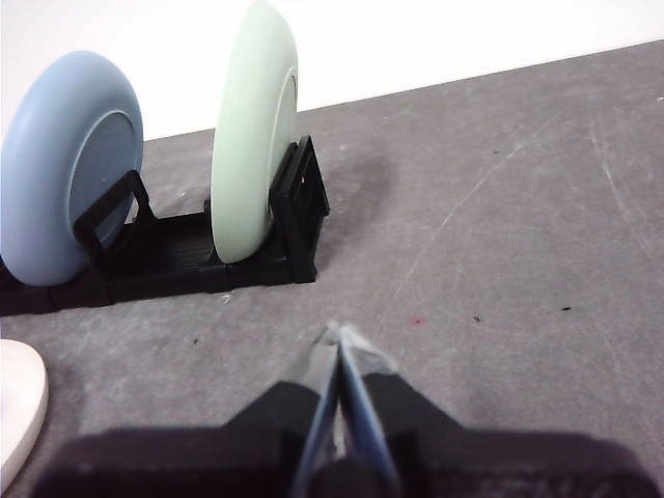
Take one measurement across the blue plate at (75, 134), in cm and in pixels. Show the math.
Actual span ~ 18.2 cm
Opposite edges: (8, 268), (117, 68)
Span in the image = sqrt((117 - 8)**2 + (268 - 68)**2) = 228 px
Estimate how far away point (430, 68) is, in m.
0.72
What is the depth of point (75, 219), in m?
0.37
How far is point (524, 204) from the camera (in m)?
0.40
